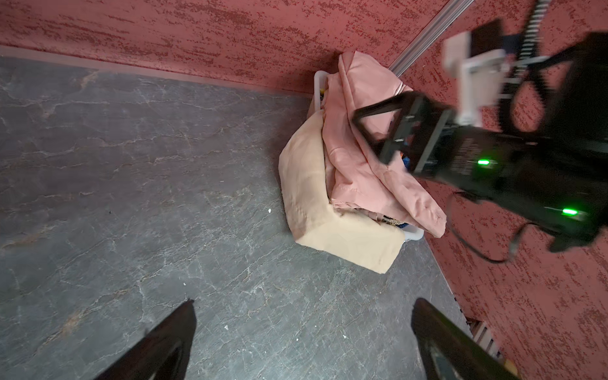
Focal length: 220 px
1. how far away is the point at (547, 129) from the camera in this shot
Approximately 150 mm.
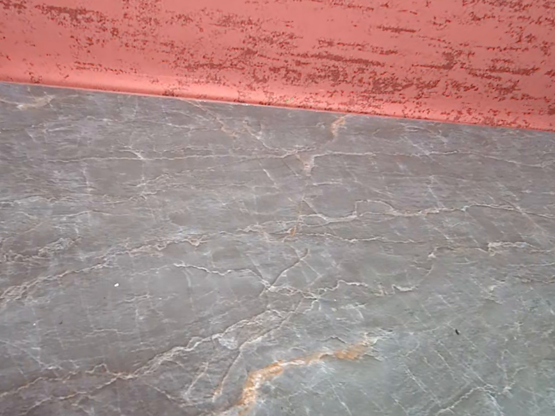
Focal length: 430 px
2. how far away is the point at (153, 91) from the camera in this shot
Approximately 417 mm.
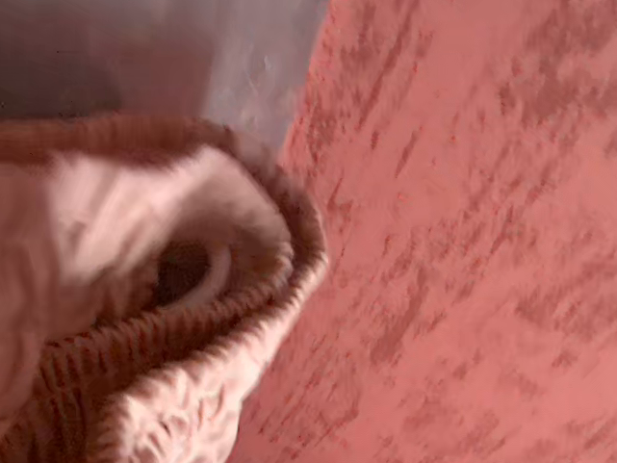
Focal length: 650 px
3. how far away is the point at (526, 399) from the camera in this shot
Approximately 529 mm.
